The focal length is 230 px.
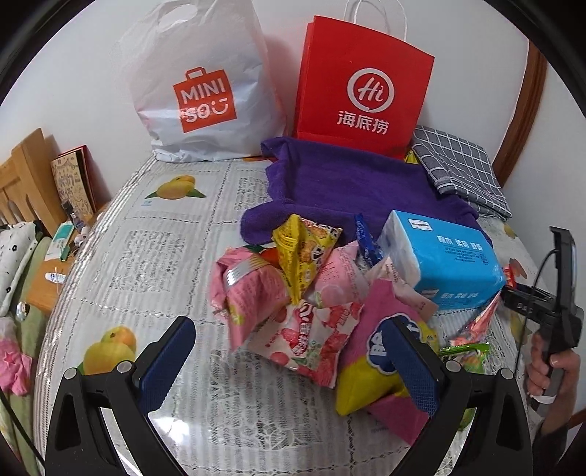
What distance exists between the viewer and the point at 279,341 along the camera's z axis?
16.2 centimetres

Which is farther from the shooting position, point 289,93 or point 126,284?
point 289,93

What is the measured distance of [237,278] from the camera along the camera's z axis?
0.139m

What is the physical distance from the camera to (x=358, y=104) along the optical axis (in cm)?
30.9

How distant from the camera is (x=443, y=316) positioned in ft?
0.646

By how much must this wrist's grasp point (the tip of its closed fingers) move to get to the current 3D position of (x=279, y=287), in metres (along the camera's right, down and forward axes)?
(-0.007, -0.010, 0.037)

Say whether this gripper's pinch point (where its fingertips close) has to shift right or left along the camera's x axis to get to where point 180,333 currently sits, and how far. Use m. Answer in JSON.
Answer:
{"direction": "left", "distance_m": 0.050}

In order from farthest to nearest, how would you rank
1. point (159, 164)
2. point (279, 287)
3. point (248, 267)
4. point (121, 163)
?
point (121, 163) → point (159, 164) → point (279, 287) → point (248, 267)

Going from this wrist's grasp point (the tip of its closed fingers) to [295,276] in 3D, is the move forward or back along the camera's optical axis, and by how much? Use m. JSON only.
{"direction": "forward", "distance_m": 0.043}

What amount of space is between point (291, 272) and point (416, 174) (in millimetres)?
367

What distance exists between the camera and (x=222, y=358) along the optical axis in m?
0.153

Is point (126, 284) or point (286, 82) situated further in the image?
point (286, 82)

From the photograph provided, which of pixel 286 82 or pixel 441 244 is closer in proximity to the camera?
pixel 441 244

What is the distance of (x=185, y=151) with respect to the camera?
0.330 meters

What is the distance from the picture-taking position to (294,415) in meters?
0.129

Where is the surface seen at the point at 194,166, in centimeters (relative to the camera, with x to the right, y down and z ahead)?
(-15.9, -14.7, 33.1)

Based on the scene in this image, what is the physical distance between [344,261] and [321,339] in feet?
0.260

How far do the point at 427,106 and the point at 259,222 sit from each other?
1.711 feet

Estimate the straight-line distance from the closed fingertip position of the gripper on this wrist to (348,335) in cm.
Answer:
4.5

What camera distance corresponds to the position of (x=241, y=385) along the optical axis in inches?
5.57

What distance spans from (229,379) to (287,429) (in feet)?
0.185

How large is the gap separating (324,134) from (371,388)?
384mm

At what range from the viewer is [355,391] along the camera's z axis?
117 mm

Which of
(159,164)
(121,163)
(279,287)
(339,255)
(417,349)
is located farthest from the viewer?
(121,163)

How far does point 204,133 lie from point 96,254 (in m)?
0.237

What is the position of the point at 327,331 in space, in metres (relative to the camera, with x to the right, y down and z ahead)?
(0.026, 0.052, 0.145)

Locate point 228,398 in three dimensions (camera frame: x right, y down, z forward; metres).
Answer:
(-0.043, 0.102, 0.132)
